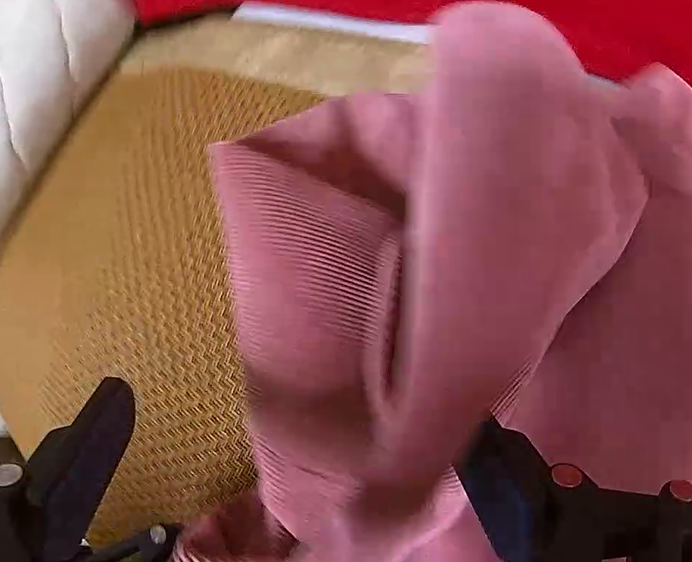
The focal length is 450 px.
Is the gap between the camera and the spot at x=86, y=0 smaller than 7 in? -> no
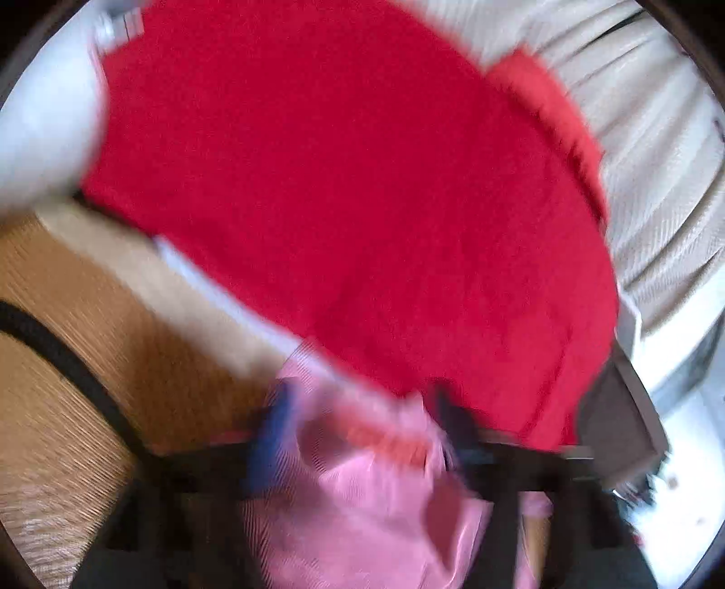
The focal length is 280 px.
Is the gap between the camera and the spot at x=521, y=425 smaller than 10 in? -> no
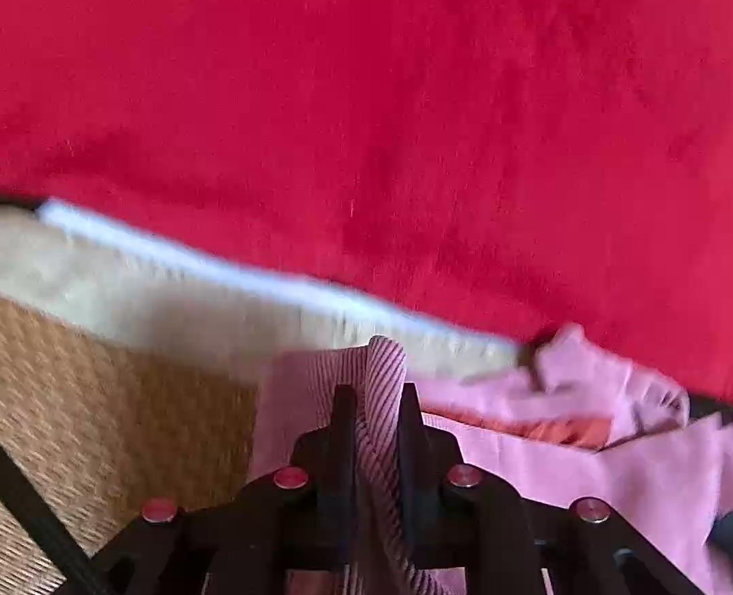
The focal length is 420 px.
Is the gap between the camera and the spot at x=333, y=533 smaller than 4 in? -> yes
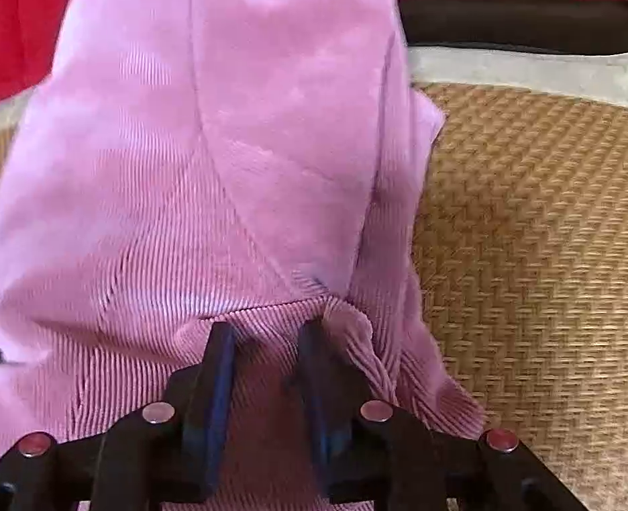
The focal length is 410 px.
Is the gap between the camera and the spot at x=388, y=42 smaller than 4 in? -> no
